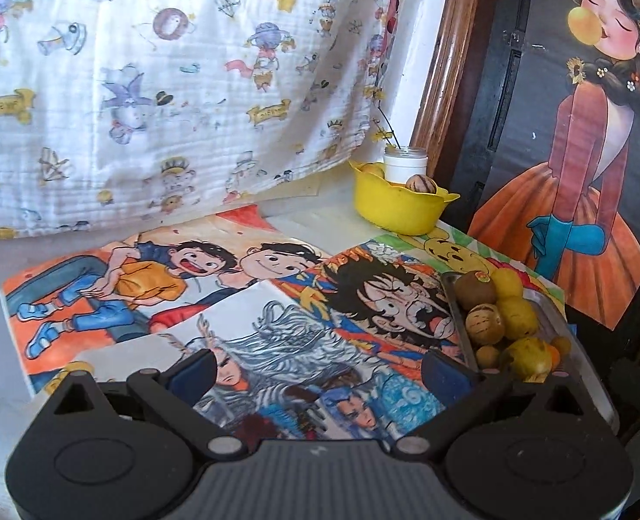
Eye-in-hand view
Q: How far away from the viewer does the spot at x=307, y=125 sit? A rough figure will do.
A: 47 cm
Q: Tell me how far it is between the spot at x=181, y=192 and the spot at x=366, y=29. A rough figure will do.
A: 43 cm
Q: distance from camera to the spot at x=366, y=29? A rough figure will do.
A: 46 cm
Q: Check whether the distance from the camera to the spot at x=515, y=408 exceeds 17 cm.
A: No
